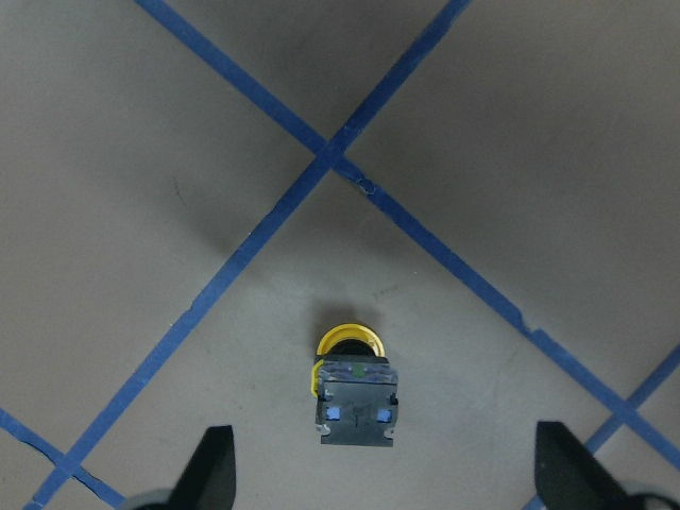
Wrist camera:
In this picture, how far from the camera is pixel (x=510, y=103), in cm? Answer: 27.3 centimetres
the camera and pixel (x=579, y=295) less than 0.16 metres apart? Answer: Nope
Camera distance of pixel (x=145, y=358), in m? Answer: 0.286 metres
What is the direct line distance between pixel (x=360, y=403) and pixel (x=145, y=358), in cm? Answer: 14.0 centimetres
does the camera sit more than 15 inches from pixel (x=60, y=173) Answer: Nope
